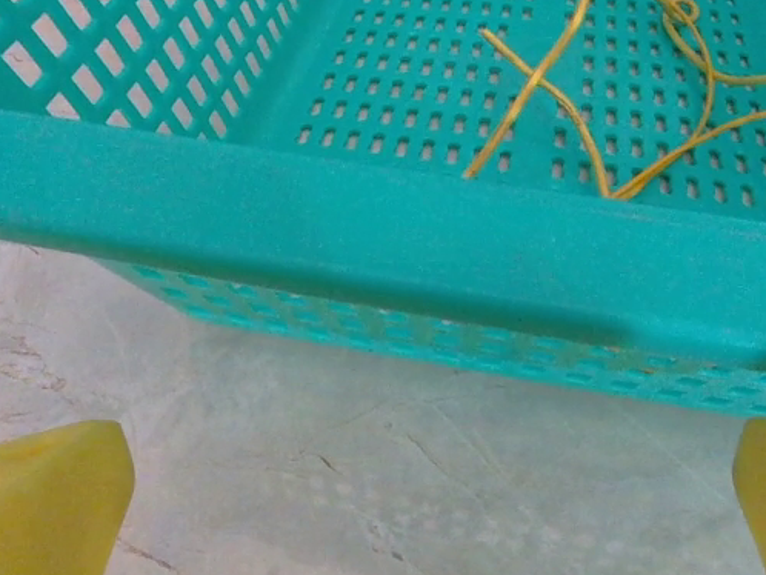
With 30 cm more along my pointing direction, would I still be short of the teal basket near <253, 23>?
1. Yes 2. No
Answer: 2
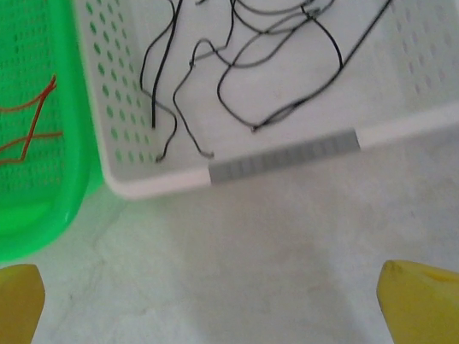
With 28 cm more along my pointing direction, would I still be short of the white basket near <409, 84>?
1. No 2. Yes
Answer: 1
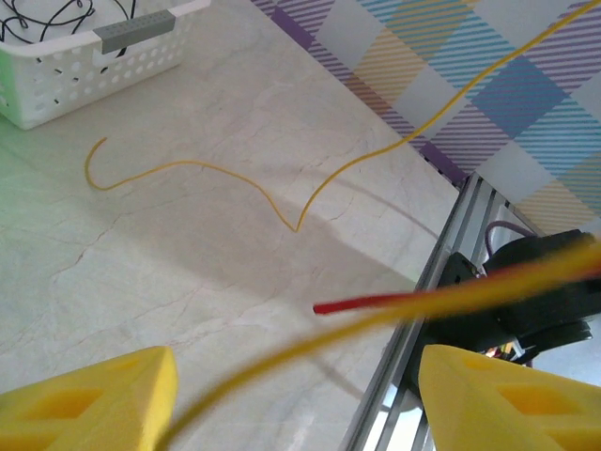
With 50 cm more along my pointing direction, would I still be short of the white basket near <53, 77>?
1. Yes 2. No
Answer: 2
